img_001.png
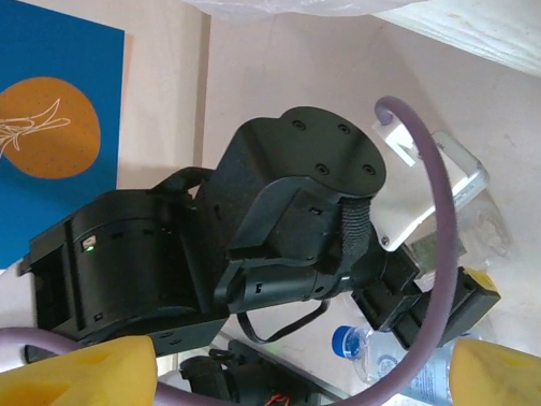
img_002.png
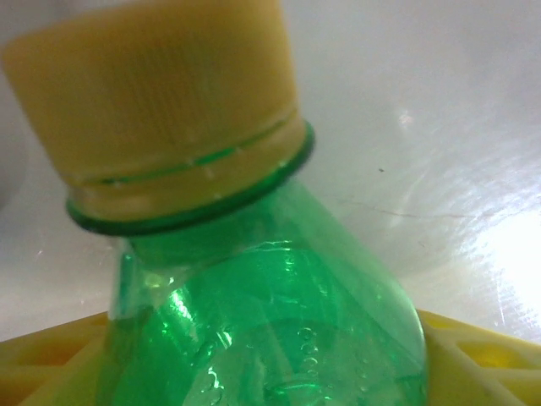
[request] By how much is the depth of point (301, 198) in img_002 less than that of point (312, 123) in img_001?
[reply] 0.109 meters
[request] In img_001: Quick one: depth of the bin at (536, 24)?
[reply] 0.189 meters
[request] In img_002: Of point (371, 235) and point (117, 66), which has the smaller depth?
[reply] Point (117, 66)
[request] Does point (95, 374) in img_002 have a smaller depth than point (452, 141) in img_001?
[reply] Yes
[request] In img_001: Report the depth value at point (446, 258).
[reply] 0.150 meters
